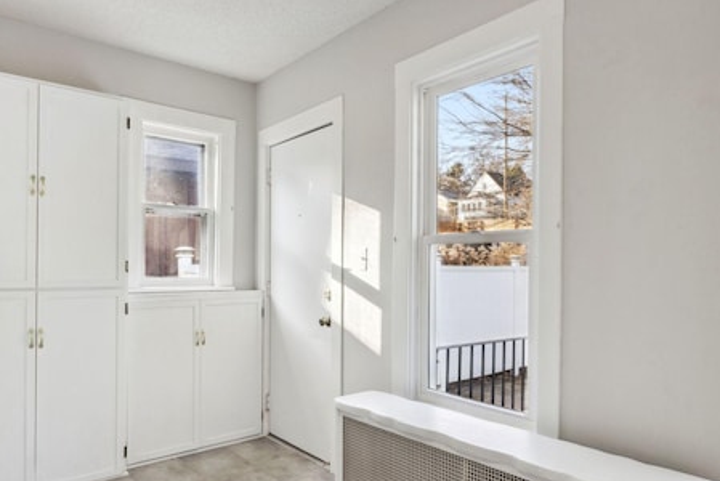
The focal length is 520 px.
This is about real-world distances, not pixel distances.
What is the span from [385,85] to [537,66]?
988 mm

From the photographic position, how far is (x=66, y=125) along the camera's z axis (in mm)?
3107

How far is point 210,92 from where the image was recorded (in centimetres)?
398

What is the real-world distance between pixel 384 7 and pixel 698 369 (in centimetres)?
236

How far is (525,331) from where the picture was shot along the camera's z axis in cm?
216

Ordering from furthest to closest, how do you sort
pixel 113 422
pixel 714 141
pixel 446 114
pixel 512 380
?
pixel 113 422 → pixel 446 114 → pixel 512 380 → pixel 714 141

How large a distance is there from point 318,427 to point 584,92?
2571mm

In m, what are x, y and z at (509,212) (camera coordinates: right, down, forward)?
(0.67, -0.12, 2.29)

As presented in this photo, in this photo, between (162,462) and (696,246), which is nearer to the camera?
(696,246)

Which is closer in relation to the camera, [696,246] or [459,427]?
[696,246]

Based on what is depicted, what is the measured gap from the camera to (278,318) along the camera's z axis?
3.87 meters

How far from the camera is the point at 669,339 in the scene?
163 centimetres

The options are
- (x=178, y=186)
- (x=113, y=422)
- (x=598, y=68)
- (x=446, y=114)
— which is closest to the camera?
(x=598, y=68)

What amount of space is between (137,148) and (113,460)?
198 cm

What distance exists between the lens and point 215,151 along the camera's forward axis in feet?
13.2

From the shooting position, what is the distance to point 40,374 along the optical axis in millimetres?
2975

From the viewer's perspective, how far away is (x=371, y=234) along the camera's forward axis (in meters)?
2.98

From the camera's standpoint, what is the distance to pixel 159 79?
3740 mm

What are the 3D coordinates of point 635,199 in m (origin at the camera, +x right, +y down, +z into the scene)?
(0.96, -0.14, 1.75)

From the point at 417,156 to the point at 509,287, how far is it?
86 cm

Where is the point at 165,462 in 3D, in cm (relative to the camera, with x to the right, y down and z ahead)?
(-125, 145, 343)

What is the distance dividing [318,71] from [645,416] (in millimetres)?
2755

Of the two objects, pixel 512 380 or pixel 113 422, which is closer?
pixel 512 380
